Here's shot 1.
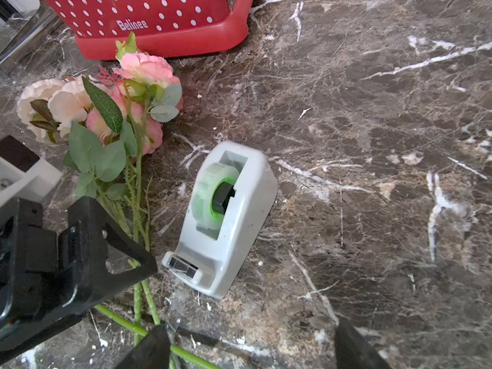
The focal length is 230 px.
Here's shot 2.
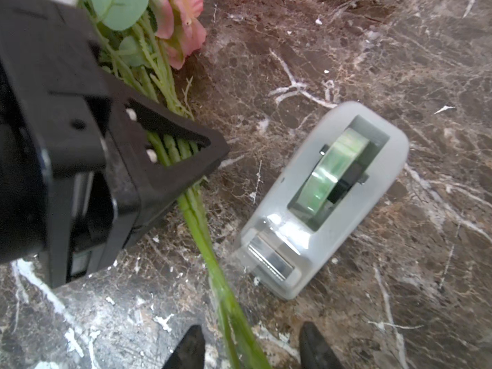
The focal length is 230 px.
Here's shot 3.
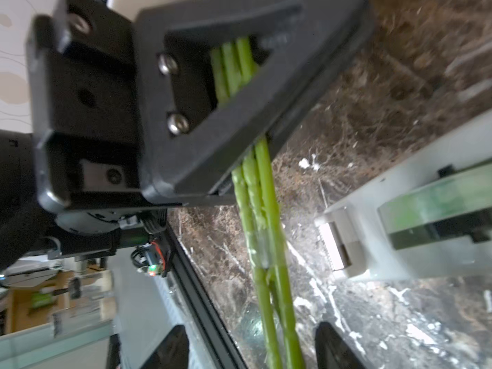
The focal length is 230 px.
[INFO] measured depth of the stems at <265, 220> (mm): 82
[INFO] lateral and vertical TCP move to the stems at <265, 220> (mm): right: 4 and up: 46
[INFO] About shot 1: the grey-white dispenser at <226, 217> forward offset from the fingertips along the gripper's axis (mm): 96
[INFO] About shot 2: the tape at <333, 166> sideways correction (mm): right: 42
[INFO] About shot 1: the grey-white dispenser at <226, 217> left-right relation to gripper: left
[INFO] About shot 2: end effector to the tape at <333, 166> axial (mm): 54
